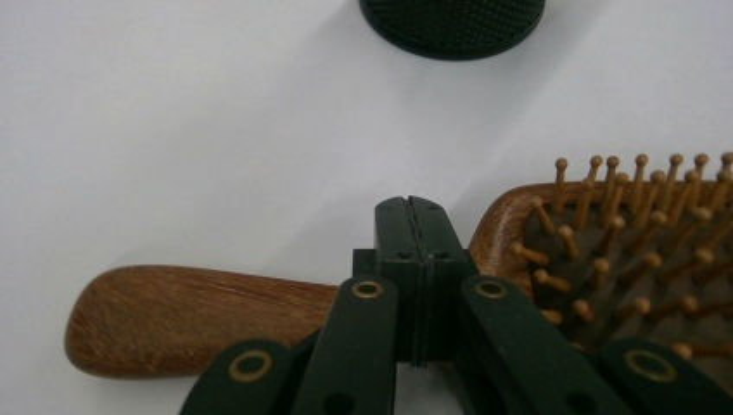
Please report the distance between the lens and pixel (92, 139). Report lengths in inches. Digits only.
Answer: 5.6
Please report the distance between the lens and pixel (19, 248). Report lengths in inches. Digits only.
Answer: 4.9
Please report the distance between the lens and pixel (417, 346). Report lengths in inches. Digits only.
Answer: 3.1
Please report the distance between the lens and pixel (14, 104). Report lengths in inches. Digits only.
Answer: 5.9
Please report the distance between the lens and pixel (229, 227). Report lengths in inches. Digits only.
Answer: 5.0
